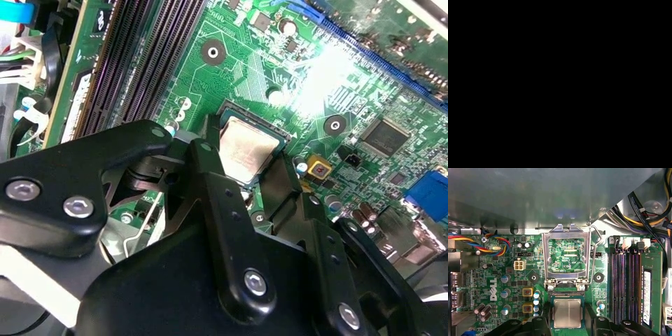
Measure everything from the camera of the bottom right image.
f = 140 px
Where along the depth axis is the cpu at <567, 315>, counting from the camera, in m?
I'd say 0.153 m.
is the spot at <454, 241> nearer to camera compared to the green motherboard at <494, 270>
Yes.
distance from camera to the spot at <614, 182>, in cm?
Somewhere near 5.7 cm.
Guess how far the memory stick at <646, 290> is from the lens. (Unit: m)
I'd estimate 0.143 m.
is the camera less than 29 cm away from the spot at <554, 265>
Yes.
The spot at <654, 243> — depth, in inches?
Roughly 6.5 in from the viewpoint.
